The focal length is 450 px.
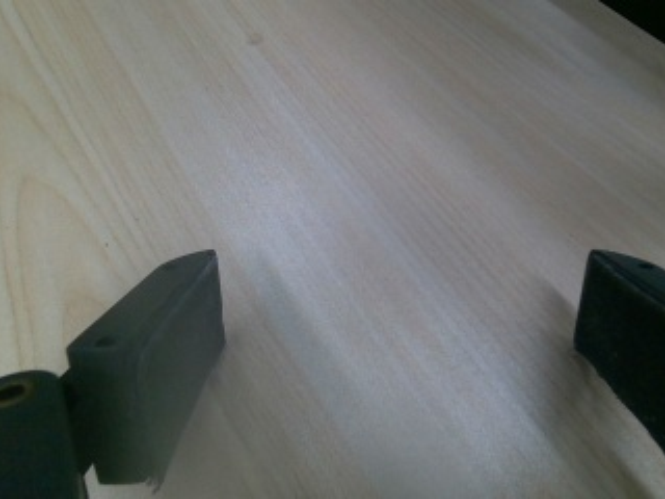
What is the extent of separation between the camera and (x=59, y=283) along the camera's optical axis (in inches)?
4.54

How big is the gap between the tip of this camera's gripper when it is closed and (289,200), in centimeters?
3.5

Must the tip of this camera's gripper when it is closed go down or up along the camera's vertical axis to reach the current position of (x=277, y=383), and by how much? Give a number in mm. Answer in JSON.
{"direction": "down", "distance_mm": 23}

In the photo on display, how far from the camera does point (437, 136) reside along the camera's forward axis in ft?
0.428

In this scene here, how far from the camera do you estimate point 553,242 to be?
0.366 feet

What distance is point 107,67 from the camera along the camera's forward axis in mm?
154

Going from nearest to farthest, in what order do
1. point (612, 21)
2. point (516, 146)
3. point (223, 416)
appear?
point (223, 416) < point (516, 146) < point (612, 21)

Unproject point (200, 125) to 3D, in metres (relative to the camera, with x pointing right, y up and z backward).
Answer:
(-0.040, 0.037, -0.139)

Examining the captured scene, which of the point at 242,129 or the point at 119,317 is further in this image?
the point at 242,129

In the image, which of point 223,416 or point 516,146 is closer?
point 223,416

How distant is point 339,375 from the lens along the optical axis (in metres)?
0.100

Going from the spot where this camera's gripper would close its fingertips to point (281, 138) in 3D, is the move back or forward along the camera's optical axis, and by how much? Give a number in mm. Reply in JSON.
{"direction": "forward", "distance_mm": 22}

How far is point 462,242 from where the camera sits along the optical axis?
113 mm

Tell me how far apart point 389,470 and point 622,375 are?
0.155 ft

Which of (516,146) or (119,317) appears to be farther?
(516,146)

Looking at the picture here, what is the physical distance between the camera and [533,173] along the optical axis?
12.2 cm

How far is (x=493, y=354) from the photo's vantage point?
99mm

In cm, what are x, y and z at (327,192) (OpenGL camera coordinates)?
(-0.1, 1.6, -12.4)

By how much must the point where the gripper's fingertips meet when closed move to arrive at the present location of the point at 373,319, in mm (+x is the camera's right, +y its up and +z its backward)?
(-6, -10, 6)

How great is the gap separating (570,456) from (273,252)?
0.263ft

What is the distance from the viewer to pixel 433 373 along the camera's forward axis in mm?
98

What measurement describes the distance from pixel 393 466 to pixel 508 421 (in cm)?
2.6

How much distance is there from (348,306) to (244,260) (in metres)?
0.029

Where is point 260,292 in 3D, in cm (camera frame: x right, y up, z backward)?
(-1.7, -1.0, -11.1)

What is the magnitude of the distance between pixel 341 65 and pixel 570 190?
0.265ft

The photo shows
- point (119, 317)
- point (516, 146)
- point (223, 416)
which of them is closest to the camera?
point (119, 317)
